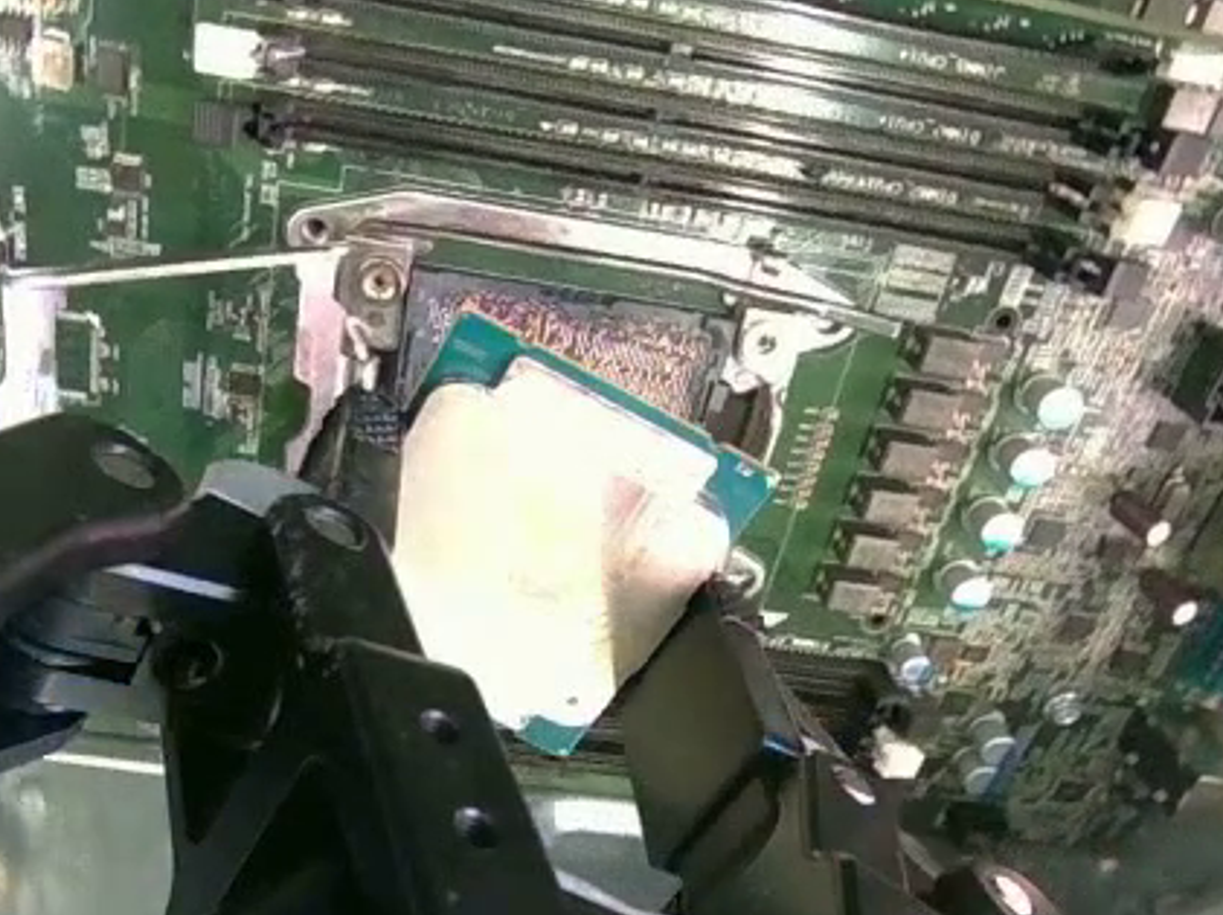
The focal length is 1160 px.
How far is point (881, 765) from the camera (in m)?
0.24
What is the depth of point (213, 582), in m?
0.10
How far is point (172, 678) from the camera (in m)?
0.11
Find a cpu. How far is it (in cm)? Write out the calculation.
Position in the image: (553, 544)
Endpoints: (402, 470), (675, 620)
Span in the image = √((675 − 402)² + (620 − 470)²) = 311 px
True span ≈ 4.0 cm
Distance = focal length × true span ÷ span in the image = 1160 × 4.0 ÷ 311 = 14.9 cm
